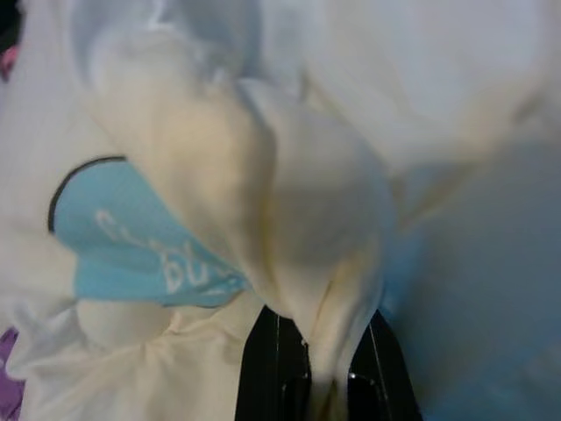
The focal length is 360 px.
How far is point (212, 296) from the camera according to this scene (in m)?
0.102

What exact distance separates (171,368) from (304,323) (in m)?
0.077

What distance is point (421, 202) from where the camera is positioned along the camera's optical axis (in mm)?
90

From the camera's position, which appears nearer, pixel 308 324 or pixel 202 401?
pixel 308 324

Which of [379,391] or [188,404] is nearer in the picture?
[379,391]

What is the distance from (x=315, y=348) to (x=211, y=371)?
56 millimetres

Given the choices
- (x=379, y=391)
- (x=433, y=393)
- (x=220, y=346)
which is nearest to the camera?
(x=379, y=391)

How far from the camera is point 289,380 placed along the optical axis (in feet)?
0.219

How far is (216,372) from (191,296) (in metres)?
0.026

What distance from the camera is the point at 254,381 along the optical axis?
0.065 m

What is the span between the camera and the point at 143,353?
0.132 meters

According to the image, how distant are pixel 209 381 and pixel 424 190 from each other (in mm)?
86

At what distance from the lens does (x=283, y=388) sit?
0.214 feet

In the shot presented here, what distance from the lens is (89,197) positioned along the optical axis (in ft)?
0.330

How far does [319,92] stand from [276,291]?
0.054 m

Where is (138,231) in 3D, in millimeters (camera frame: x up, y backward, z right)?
(-6, -97, -39)

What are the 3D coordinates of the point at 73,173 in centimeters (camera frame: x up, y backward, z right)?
(1.1, -10.4, -6.1)

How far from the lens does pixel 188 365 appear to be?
0.400ft

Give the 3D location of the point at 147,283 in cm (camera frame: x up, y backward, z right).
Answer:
(-2.2, -10.9, -4.1)

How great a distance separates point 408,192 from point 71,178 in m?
0.093

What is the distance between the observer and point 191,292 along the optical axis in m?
0.103

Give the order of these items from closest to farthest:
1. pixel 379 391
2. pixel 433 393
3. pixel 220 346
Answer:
pixel 379 391
pixel 433 393
pixel 220 346

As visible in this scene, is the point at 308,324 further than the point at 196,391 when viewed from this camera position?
No
